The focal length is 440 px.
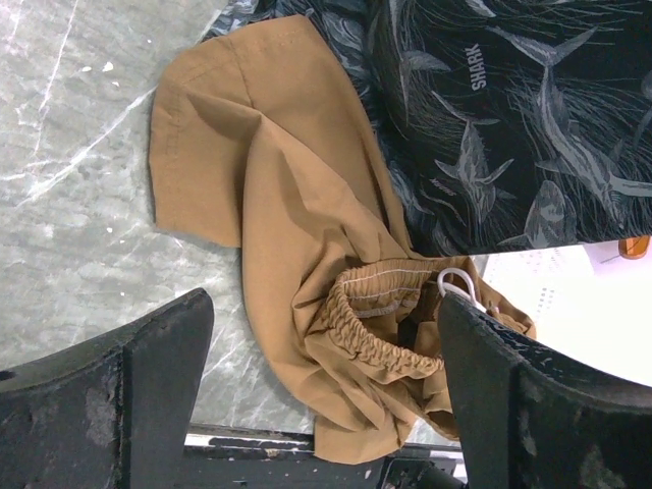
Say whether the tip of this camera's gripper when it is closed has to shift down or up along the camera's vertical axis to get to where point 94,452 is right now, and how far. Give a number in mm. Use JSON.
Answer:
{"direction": "down", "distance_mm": 19}

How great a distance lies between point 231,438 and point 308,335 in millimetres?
110

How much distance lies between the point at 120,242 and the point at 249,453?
0.225 meters

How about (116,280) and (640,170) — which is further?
(116,280)

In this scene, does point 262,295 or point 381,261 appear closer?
point 262,295

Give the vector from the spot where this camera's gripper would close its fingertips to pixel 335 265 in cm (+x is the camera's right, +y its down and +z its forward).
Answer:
(0.9, 0.0, 24.2)

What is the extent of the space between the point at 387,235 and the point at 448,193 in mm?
70

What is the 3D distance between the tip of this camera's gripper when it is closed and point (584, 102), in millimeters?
166

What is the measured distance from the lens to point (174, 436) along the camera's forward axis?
0.117 metres

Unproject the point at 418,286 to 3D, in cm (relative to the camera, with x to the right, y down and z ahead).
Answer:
(9.3, 4.3, 44.1)

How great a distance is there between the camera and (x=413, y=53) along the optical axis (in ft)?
0.869

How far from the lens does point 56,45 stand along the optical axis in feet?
0.840

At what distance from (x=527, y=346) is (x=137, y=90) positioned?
0.284m

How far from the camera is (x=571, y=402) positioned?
0.062 m

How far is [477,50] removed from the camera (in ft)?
0.779

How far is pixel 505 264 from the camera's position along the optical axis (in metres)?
0.642

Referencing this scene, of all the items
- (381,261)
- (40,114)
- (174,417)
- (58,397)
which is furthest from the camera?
(381,261)

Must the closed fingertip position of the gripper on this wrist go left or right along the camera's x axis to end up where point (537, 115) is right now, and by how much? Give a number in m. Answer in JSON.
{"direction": "right", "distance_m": 0.113}

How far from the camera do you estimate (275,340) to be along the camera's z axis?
373 mm

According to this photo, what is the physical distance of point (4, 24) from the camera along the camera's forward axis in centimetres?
23.9

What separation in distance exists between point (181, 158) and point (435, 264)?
272 mm

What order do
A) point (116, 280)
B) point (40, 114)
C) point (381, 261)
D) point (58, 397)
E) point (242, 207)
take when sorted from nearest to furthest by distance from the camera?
point (58, 397), point (40, 114), point (116, 280), point (242, 207), point (381, 261)

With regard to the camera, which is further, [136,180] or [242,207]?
[242,207]

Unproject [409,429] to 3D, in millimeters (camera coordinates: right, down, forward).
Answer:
(104, 230, 541)

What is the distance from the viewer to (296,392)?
0.391 meters

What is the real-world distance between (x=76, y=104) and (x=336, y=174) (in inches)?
7.01

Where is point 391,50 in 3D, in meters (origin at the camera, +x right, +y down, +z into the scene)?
(0.043, -0.127, 0.287)
